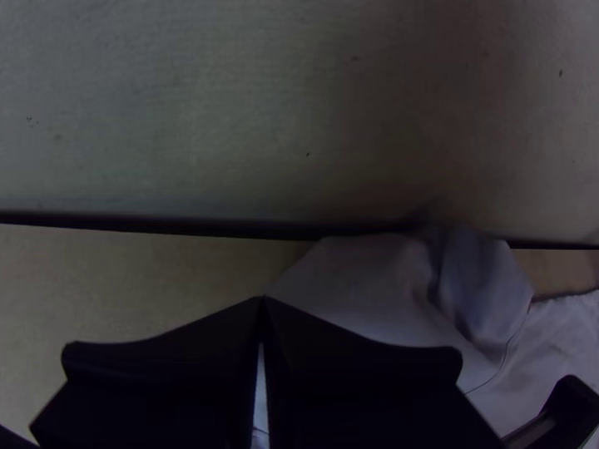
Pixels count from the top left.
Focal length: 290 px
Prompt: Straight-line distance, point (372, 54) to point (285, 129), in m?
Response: 0.049

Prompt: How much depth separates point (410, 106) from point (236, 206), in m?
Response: 0.059

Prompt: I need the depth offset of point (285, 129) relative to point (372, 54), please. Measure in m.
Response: 0.031

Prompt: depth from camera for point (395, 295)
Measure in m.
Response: 0.160

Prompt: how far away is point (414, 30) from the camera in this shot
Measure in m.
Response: 0.078

